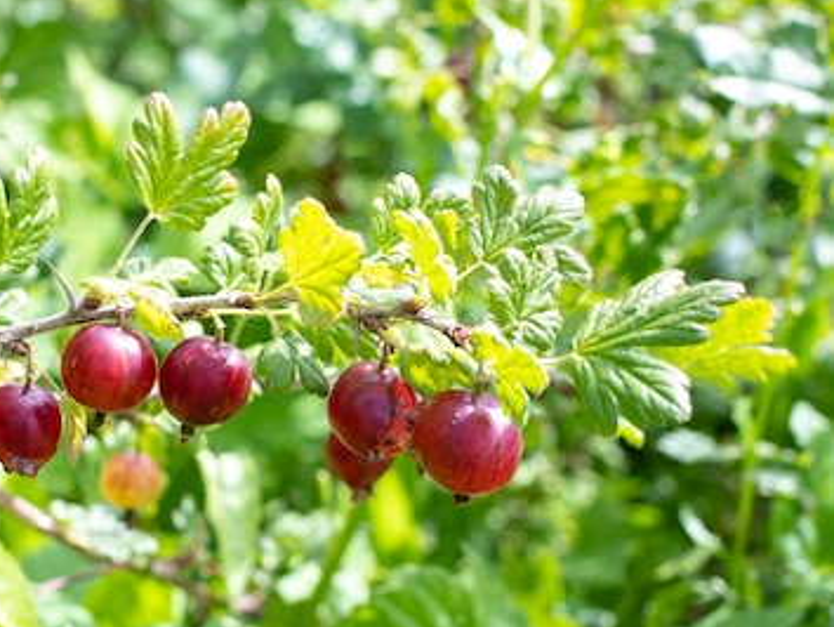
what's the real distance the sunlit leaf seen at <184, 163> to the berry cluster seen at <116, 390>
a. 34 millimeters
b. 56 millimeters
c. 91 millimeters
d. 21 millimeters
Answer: a
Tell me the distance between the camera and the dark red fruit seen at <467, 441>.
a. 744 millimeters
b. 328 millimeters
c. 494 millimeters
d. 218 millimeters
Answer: b
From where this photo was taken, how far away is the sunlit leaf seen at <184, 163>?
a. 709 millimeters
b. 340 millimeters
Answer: b
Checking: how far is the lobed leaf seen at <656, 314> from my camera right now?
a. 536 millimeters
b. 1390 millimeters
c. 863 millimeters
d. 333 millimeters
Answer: d
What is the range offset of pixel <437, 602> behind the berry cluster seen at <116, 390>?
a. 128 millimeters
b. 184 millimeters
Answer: a
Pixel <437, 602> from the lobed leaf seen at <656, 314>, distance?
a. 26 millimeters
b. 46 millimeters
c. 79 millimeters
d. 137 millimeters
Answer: d
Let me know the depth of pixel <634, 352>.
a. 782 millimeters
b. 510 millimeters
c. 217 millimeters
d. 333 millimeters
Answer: d
